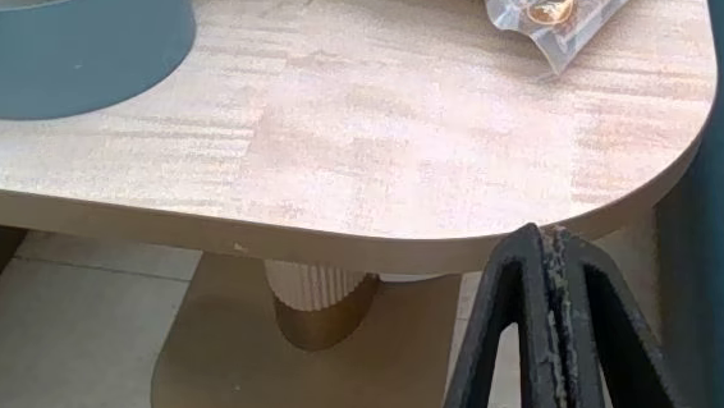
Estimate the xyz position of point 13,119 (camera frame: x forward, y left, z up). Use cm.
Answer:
(34.8, 13.6, 3.2)

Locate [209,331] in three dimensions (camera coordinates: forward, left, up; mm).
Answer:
(1157, 208, -178)

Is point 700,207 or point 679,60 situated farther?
point 700,207

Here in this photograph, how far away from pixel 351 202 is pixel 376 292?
878mm

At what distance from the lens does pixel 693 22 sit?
405mm

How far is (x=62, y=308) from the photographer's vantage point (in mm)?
1210

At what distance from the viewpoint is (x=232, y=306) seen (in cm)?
118.4

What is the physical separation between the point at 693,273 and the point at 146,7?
0.58m

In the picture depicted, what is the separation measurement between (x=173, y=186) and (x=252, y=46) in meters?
0.10

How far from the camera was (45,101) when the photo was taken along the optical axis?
347mm

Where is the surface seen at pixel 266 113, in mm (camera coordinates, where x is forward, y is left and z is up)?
(359, 39, 37)

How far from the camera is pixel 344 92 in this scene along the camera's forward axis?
0.37 metres

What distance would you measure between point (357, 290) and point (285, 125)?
2.526ft

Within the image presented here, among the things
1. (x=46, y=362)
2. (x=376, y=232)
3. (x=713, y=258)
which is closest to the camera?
(x=376, y=232)

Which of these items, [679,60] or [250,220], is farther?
[679,60]

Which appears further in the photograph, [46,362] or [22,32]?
[46,362]

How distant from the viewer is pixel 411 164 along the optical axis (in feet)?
1.09

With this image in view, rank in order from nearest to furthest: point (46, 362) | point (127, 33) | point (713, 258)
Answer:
point (127, 33), point (713, 258), point (46, 362)

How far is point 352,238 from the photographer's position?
0.31 meters

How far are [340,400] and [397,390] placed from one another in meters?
0.07

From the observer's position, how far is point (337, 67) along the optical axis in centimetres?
38.0

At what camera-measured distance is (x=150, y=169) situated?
13.17 inches

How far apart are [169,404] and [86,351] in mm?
158
